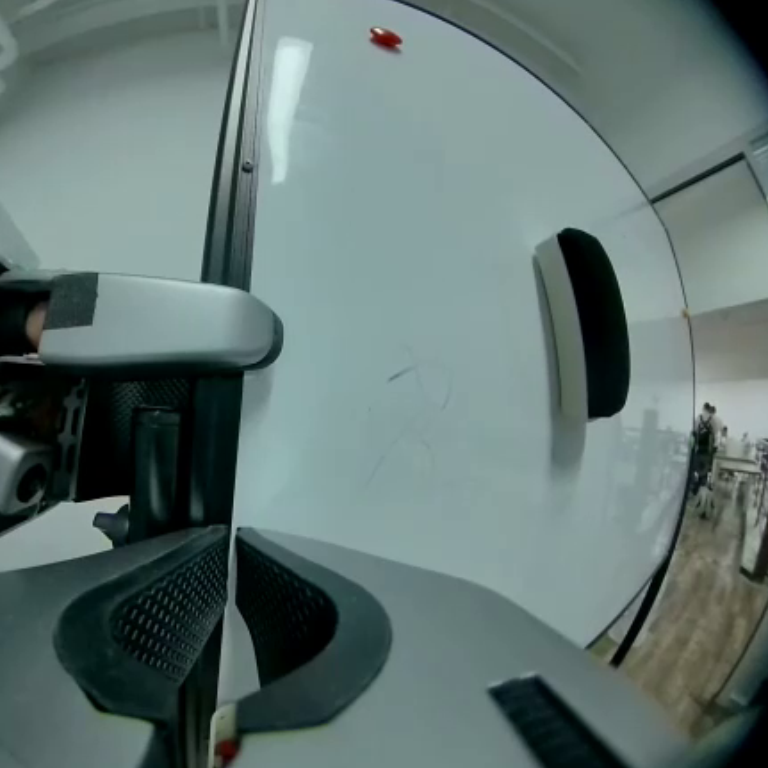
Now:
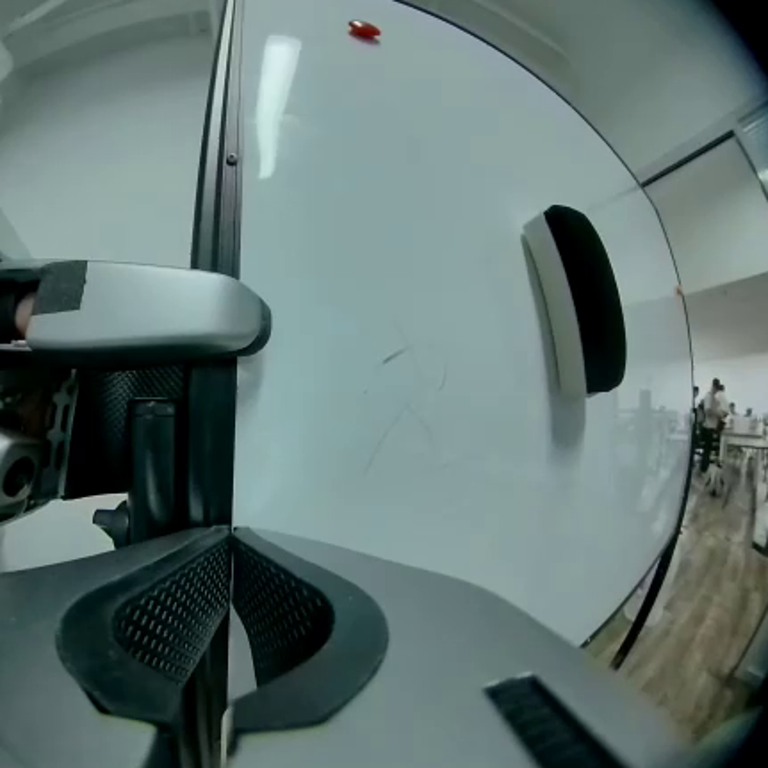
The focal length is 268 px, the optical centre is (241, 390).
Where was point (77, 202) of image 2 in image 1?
[72, 191]
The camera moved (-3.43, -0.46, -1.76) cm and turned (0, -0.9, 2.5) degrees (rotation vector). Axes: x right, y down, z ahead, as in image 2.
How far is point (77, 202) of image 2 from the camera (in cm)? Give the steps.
Match in image 1: (72, 191)
Lens distortion: too large to triangulate
Depth by eye ≈ 79.5 cm
